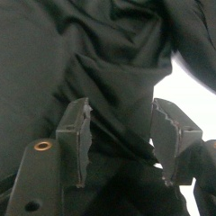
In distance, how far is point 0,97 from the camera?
5.46 inches

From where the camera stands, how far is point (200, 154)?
0.232 ft

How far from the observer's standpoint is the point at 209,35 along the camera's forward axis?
173mm

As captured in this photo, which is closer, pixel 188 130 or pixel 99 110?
pixel 188 130

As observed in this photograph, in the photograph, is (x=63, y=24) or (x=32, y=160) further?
(x=63, y=24)

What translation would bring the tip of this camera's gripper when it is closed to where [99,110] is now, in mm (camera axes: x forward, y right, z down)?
(22, -13, -1)

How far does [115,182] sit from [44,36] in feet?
0.43

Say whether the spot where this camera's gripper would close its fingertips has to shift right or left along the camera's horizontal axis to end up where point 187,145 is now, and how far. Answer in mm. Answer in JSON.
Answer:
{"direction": "right", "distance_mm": 23}

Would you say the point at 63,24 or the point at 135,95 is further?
the point at 63,24

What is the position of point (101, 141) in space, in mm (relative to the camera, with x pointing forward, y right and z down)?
(127, -5, 22)

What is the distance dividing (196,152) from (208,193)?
0.01 meters

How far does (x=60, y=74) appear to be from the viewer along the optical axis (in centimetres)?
14.7

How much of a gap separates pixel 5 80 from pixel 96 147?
0.09 metres

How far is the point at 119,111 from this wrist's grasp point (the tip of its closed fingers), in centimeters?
2.4

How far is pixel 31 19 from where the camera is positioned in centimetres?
17.5

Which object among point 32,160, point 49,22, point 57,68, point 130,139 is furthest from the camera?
point 49,22

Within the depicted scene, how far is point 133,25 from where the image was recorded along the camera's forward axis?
174 mm

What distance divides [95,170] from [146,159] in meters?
0.03

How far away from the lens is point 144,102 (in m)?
0.14

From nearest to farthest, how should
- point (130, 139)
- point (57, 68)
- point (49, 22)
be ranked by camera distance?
1. point (130, 139)
2. point (57, 68)
3. point (49, 22)

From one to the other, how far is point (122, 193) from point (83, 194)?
0.02 metres

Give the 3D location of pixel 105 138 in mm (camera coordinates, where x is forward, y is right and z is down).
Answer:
(127, -2, 20)

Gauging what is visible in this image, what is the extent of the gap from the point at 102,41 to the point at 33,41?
0.194 ft

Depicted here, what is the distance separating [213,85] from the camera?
0.522ft

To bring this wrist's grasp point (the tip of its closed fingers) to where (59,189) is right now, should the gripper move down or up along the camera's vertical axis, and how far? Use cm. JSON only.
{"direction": "down", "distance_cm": 2.0}

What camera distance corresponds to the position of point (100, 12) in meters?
0.18

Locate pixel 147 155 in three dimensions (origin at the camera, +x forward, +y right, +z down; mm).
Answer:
(122, 24, 29)
